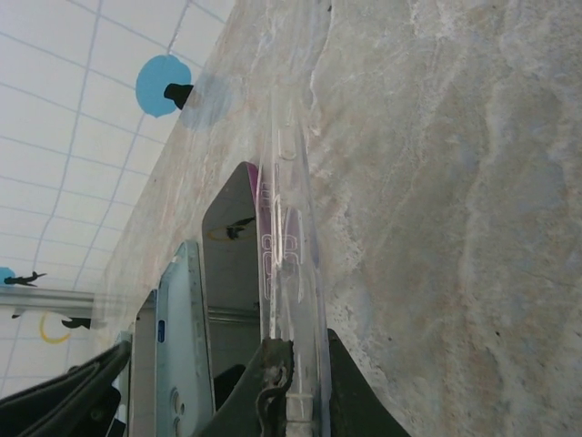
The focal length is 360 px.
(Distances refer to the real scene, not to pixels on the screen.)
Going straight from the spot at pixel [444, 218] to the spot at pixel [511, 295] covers 3.2 cm.
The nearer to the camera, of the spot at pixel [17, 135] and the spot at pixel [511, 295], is the spot at pixel [511, 295].
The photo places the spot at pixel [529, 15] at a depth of 10.8 cm.
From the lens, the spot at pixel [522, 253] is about 9.7 cm away.
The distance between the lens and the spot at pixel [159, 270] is 38.2 cm.
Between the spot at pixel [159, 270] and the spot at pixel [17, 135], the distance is 27.3 cm.
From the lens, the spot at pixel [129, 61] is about 40.3 cm away.
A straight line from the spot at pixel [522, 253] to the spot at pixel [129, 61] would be 43.9 cm long.
